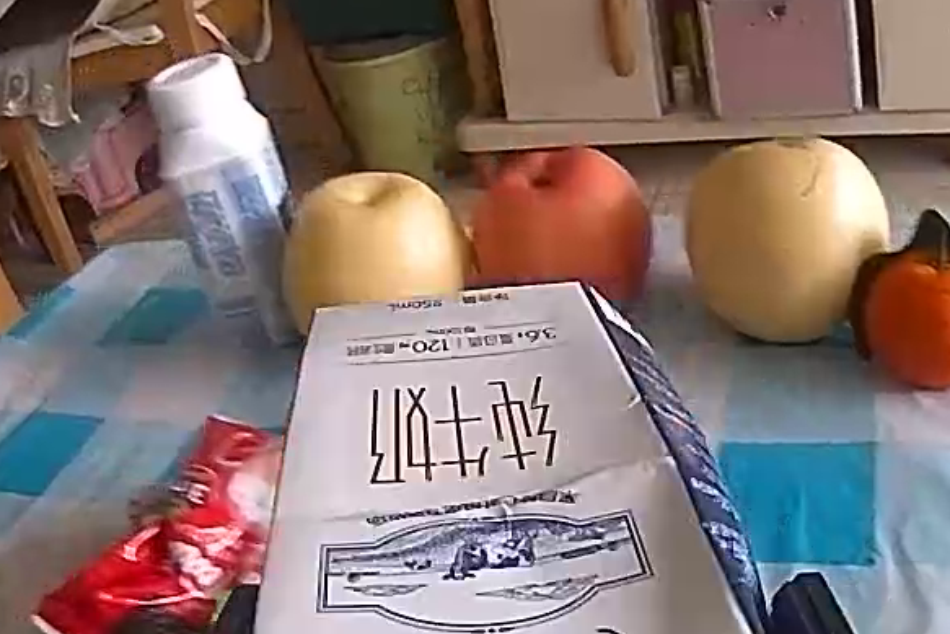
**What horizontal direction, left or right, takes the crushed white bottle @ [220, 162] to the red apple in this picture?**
Right

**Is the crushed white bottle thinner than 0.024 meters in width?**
Nope

